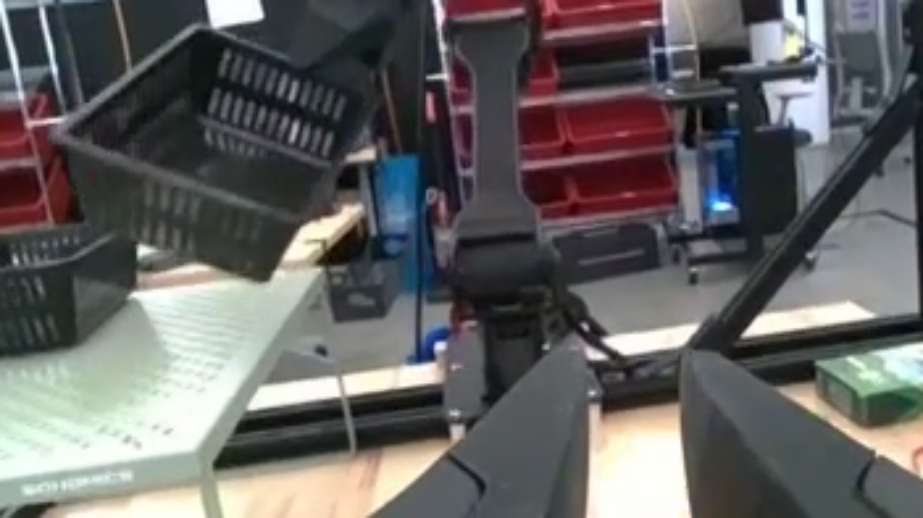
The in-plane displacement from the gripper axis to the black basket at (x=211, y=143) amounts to 0.21m to the left and 0.06m down.
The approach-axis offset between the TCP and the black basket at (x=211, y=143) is 0.39m.
